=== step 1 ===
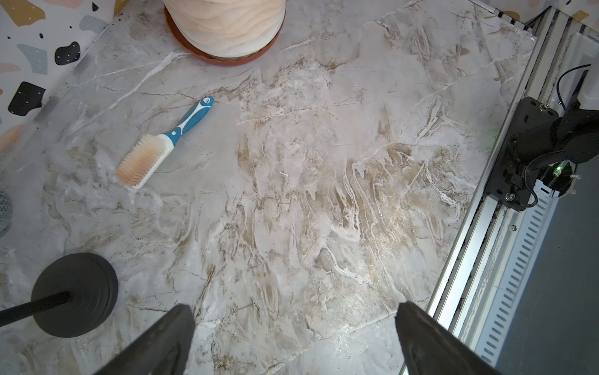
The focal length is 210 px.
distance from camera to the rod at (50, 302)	28.0 cm.
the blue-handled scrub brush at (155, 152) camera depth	32.9 cm.
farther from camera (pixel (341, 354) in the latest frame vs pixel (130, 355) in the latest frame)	Pixel (341, 354) in the latest frame.
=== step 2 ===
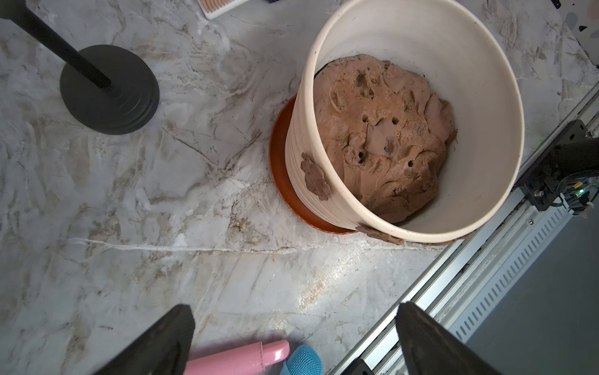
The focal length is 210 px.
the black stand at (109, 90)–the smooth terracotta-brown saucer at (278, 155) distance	23.4 cm.
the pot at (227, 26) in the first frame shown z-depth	31.9 cm.
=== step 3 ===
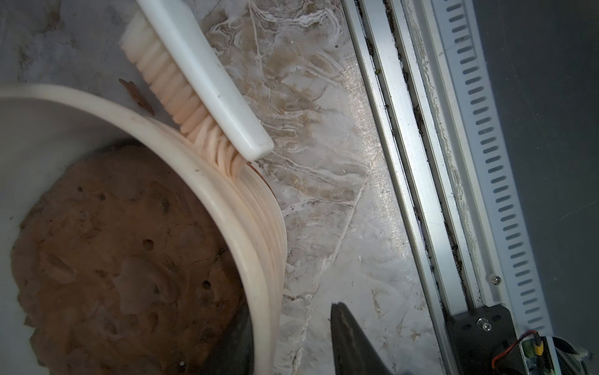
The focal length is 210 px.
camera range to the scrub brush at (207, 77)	8.8 cm.
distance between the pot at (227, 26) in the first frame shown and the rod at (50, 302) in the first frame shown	43.8 cm.
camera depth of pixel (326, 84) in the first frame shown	39.0 cm.
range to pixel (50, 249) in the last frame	12.2 cm.
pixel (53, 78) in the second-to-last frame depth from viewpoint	28.2 cm.
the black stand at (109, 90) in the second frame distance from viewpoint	27.6 cm.
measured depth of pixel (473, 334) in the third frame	24.6 cm.
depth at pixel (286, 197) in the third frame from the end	35.7 cm.
